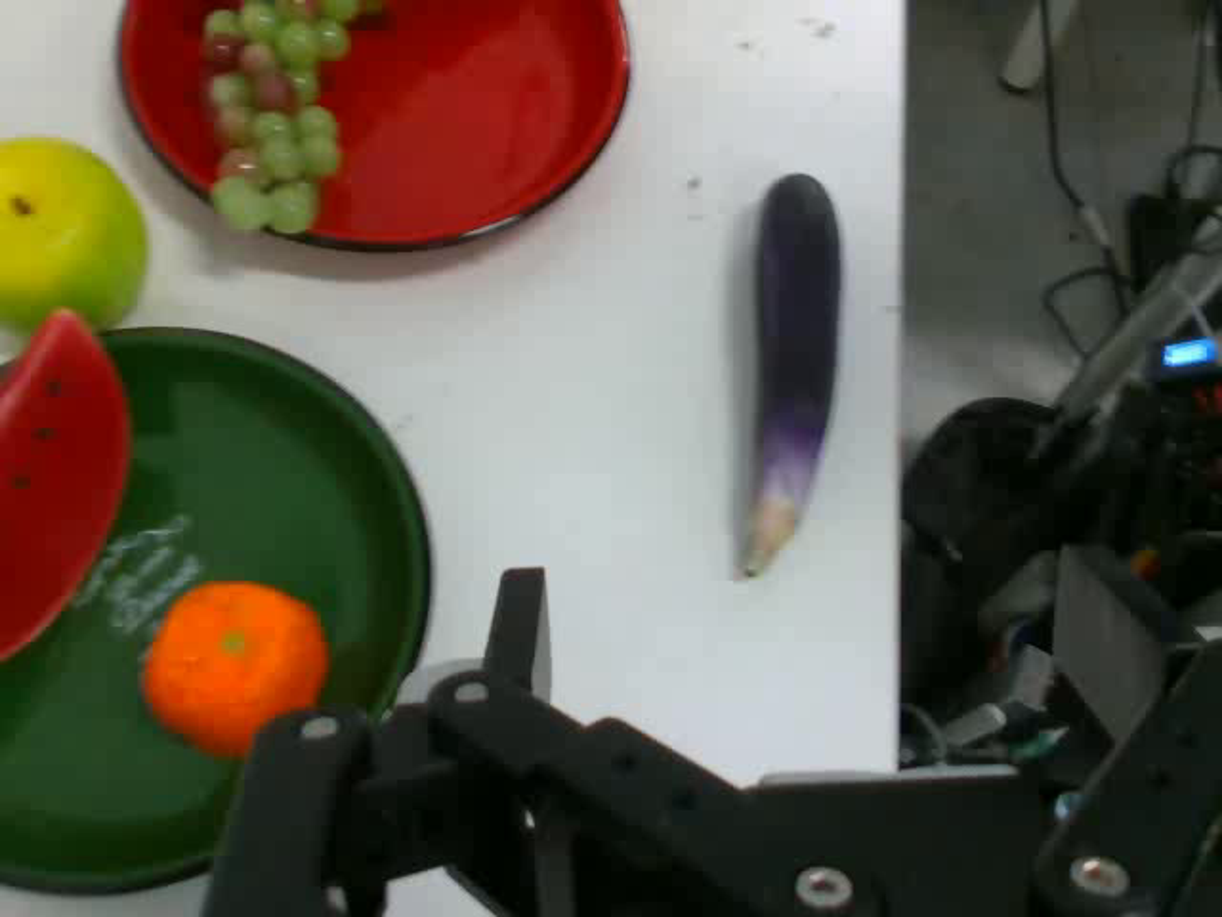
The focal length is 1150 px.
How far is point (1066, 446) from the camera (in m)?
1.032
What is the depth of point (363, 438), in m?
0.474
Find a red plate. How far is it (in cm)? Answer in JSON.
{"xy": [478, 106], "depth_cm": 57.8}
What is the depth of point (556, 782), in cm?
11.4
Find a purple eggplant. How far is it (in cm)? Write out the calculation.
Position in the image: (799, 230)
Endpoints: (760, 373), (833, 376)
Span in the image = sqrt((833 - 760)^2 + (376 - 373)^2) = 73 px
Physical span: about 3.2 cm
Distance = focal length * physical span / span in the image = 1150 * 3.2 / 73 = 50.4 cm
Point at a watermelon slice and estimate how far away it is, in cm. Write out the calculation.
Position in the image: (65, 425)
Endpoints: (65, 312), (65, 604)
Span in the image = 604 - 312 = 292 px
Physical span: about 11.3 cm
Distance = focal length * physical span / span in the image = 1150 * 11.3 / 292 = 44.5 cm
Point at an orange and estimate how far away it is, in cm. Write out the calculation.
Position in the image: (235, 660)
Endpoints: (198, 745), (275, 591)
Span in the image = sqrt((275 - 198)^2 + (745 - 591)^2) = 172 px
Physical span: about 6.1 cm
Distance = focal length * physical span / span in the image = 1150 * 6.1 / 172 = 40.8 cm
